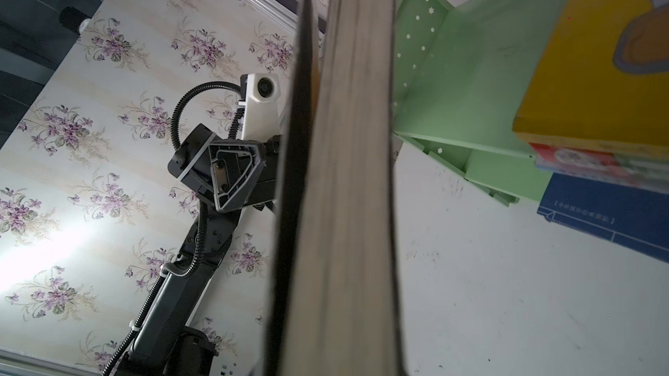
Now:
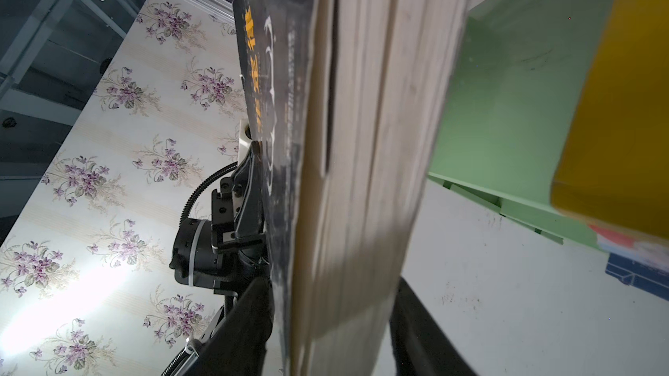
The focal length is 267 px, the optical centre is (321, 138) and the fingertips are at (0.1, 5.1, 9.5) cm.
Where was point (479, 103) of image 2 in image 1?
[460, 81]
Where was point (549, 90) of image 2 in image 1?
[514, 72]
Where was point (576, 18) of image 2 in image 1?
[538, 21]
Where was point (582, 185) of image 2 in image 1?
[534, 117]
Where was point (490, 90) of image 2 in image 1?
[469, 72]
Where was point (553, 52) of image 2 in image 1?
[521, 44]
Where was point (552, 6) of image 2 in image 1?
[523, 10]
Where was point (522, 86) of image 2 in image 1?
[493, 71]
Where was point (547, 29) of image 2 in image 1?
[517, 28]
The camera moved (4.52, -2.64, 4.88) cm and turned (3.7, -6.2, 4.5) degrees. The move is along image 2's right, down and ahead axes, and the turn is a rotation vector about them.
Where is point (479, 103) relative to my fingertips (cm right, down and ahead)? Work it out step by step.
In image 1: (460, 81)
Lens distortion: small, but non-square pixels can throw off triangulation
Depth ≈ 23.9 cm
Right of the camera ≈ 14.1 cm
Down from the camera ≈ -2.9 cm
Offset = (right, down, depth) - fingertips = (14.1, -2.9, 23.9) - (0.1, 5.1, 9.5) = (14.0, -8.0, 14.4) cm
Between the fingers? no
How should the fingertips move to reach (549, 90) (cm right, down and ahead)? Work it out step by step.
In image 1: (514, 72)
Lens distortion: small, but non-square pixels can throw off triangulation
Depth ≈ 17.6 cm
Right of the camera ≈ 15.0 cm
Down from the camera ≈ -3.0 cm
Offset = (right, down, depth) - fingertips = (15.0, -3.0, 17.6) - (0.1, 5.1, 9.5) = (14.9, -8.1, 8.1) cm
Between the fingers? no
